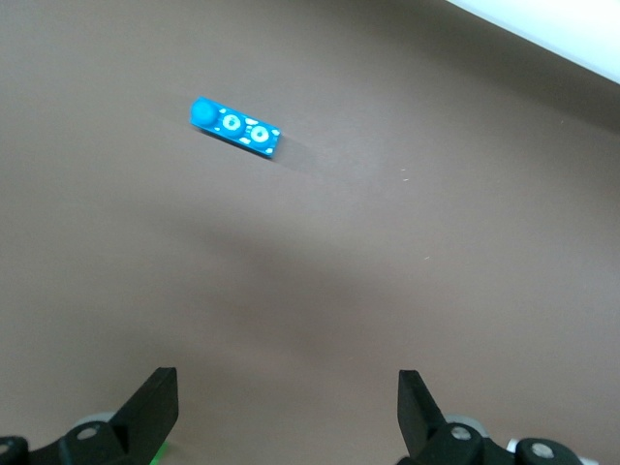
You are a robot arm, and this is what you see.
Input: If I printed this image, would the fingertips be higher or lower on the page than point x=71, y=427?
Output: higher
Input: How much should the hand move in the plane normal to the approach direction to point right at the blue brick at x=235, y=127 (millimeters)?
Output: 72 mm left, 157 mm up
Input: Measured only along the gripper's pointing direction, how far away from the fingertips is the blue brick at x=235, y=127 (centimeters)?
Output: about 25 cm
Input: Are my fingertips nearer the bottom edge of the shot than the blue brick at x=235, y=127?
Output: yes
